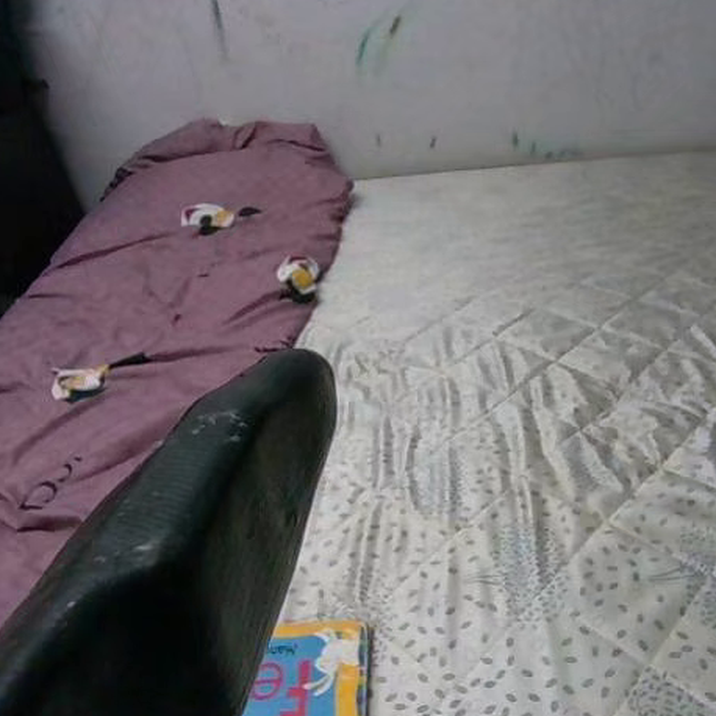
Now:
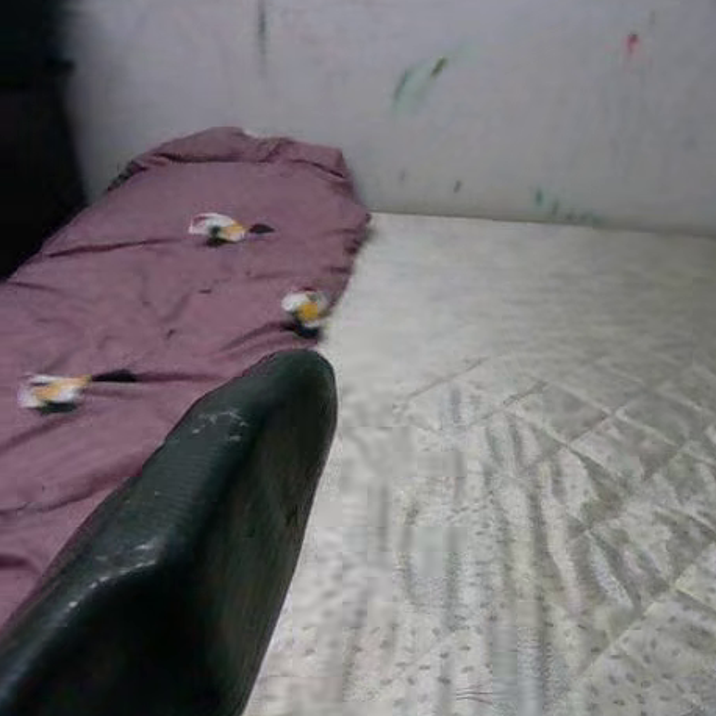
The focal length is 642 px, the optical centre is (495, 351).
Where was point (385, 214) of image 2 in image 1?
[366, 180]
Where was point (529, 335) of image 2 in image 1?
[514, 269]
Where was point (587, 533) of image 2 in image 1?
[578, 434]
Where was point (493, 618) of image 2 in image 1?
[494, 515]
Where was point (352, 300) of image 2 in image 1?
[343, 264]
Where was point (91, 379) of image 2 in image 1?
[110, 366]
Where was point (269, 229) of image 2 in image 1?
[256, 210]
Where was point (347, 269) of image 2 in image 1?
[335, 236]
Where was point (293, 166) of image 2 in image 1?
[270, 147]
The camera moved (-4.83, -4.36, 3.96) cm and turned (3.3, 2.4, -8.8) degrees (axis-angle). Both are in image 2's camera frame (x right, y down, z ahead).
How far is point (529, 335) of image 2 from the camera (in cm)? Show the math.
In image 1: (514, 269)
Lens distortion: small
Without the rotation = (514, 269) rotated by (-3.3, -2.4, 8.8) degrees = (497, 308)
Parallax in x = 497 − 529 = -32 px
Pixels from centre = 497 − 495 = 2 px
Depth = (focal length × move right − pixels from centre × move ahead) / parallax = (642 × (-4.83) − 2 × 3.96) / (-32) = (-3100.86 − 7.92) / (-32) = -3108.78 / (-32) = 97.1 cm
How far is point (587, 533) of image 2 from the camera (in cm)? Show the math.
In image 1: (578, 434)
Lens distortion: small
Without the rotation = (578, 434) rotated by (-3.3, -2.4, 8.8) degrees = (535, 481)
Parallax in x = 535 − 587 = -52 px
Pixels from centre = 535 − 495 = 40 px
Depth = (focal length × move right − pixels from centre × move ahead) / parallax = (642 × (-4.83) − 40 × 3.96) / (-52) = (-3100.86 − 158.4) / (-52) = -3259.26 / (-52) = 62.7 cm
